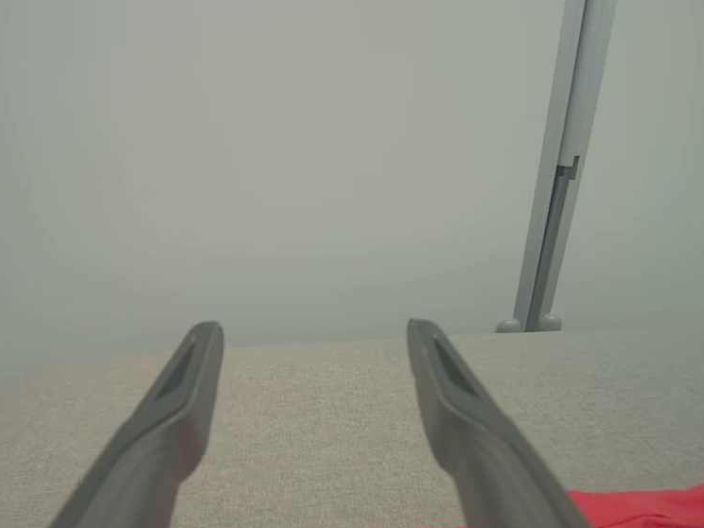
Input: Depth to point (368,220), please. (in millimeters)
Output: 704 millimeters
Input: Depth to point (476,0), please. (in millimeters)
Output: 633 millimeters
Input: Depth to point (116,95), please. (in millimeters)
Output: 592 millimeters
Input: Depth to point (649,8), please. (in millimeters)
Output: 670 millimeters
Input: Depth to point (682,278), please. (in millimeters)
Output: 820 millimeters
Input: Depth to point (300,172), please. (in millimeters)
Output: 665 millimeters
